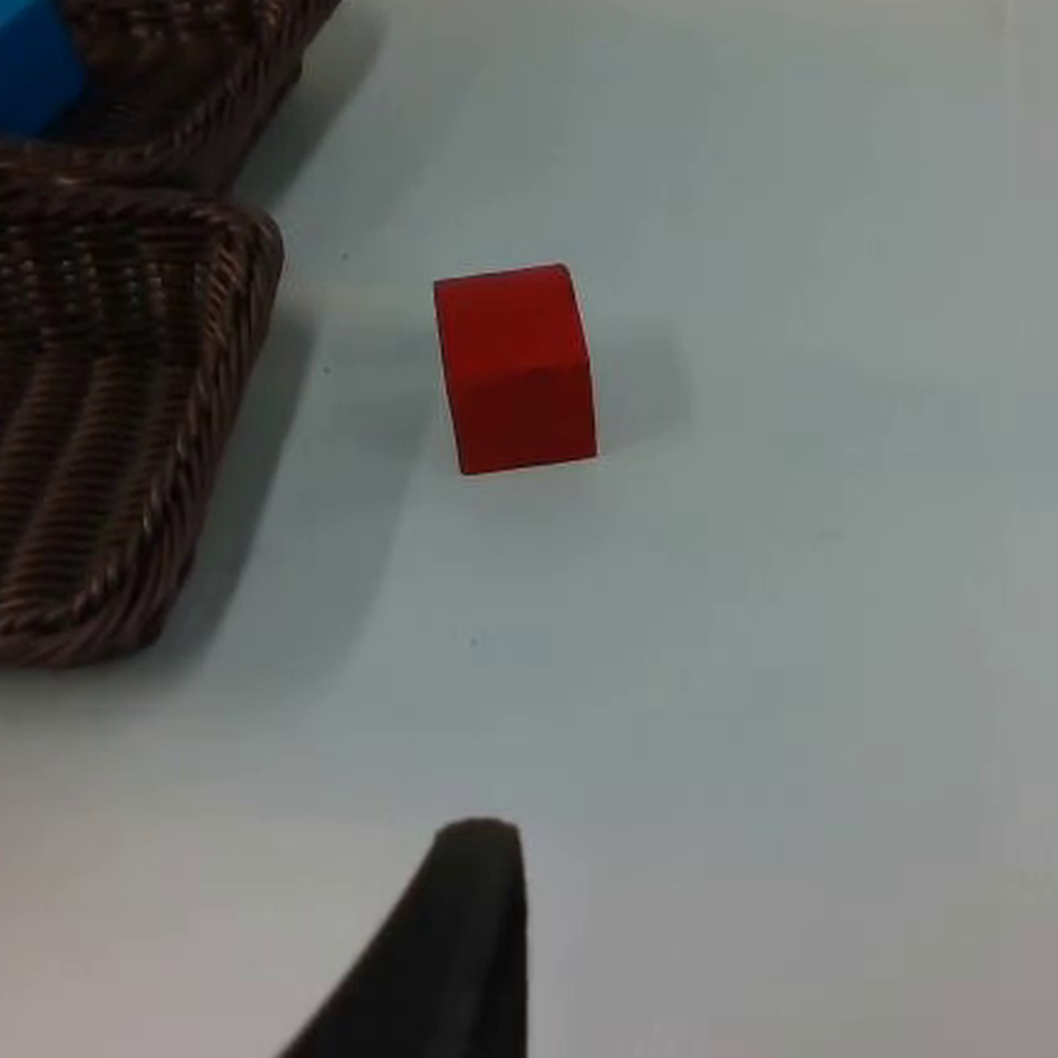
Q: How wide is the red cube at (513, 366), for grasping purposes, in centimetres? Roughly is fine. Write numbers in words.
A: five centimetres
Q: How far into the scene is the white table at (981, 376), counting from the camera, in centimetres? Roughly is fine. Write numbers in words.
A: fifty-three centimetres
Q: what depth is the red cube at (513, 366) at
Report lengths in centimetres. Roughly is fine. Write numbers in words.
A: forty-eight centimetres
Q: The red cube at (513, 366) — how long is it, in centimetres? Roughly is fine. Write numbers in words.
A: seven centimetres
